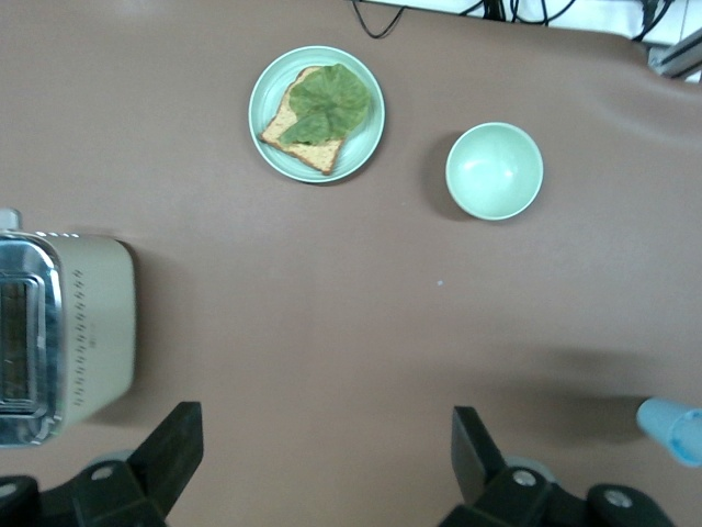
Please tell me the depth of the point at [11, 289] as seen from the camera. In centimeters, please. Roughly 48.3 centimeters
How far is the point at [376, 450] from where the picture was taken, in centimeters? Roughly 66.1 centimeters
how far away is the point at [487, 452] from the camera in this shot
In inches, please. Roughly 4.7 inches
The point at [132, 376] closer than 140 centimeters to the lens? Yep
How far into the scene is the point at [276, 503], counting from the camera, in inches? Roughly 26.2 inches
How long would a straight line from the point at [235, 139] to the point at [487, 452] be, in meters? Roughly 0.622 meters
